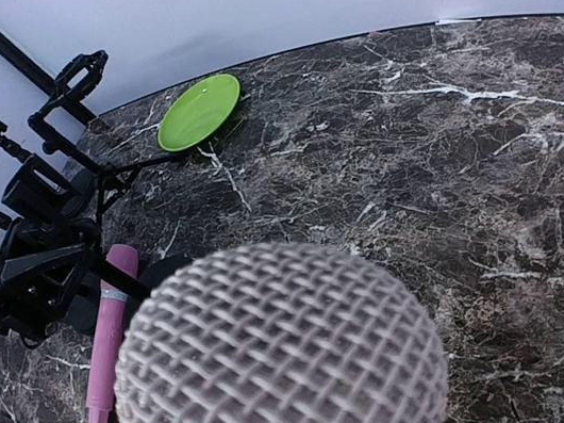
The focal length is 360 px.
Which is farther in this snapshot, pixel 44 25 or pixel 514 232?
pixel 44 25

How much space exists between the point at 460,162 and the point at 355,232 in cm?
11.8

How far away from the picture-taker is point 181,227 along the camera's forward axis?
0.436 meters

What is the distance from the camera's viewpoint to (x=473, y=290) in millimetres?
250

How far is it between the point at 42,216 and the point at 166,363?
253mm

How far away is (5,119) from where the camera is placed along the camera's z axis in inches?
25.84

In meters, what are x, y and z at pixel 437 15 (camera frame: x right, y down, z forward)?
(0.218, -0.278, 0.432)

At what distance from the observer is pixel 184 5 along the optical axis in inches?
20.34

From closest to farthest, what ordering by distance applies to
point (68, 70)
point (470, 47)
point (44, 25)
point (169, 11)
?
point (470, 47), point (68, 70), point (169, 11), point (44, 25)

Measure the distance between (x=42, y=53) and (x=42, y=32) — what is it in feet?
0.240

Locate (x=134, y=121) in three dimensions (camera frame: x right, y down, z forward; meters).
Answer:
(-0.285, -0.175, 0.656)

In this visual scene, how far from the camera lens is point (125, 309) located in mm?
392

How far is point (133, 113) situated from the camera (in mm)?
680

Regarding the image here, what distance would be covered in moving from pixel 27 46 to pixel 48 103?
1.467 feet

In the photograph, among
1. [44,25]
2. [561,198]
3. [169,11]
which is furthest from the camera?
[44,25]

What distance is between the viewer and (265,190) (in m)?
0.401

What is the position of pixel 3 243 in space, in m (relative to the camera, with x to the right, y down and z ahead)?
(-0.241, 0.025, 0.251)

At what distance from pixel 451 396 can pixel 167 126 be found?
20.59 inches

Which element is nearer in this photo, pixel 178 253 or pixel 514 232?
pixel 514 232

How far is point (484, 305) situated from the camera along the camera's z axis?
0.786ft

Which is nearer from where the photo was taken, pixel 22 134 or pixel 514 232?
pixel 514 232

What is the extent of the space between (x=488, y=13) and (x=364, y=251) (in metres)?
0.384

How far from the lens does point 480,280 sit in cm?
25.0
